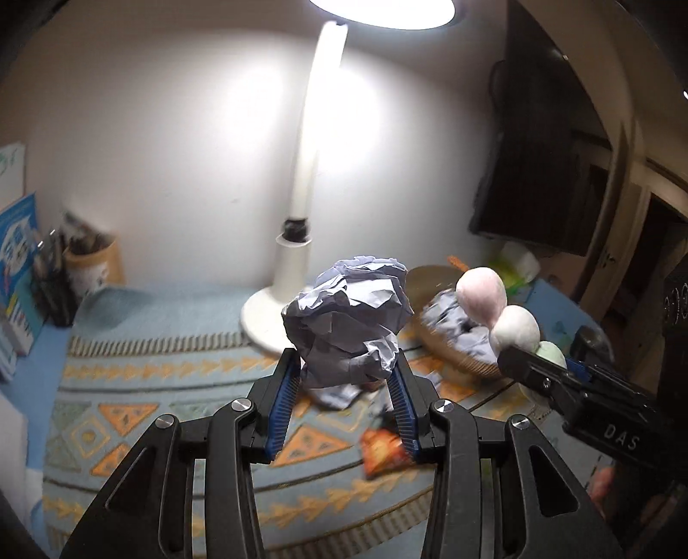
Which is closer to where the photo was taken from, the surface at (360, 343) or the surface at (170, 118)?
Answer:
surface at (360, 343)
Which is at less depth: the surface at (274, 359) or the surface at (322, 453)?
Answer:
surface at (322, 453)
Estimate how far from the lens the surface at (520, 359) is. Use inches. Leave out the unit.
Answer:
4.7
What depth would a depth sensor at the camera report for the surface at (363, 116), in inches? Leave out the unit.
Answer:
13.8
Length of the straight line joining the surface at (363, 116) and the surface at (360, 343), in inches? Leave out the unit.
Answer:
15.1
How far is the surface at (315, 216) from where the picture was taken, in inches? Leave out the unit.
Answer:
16.5
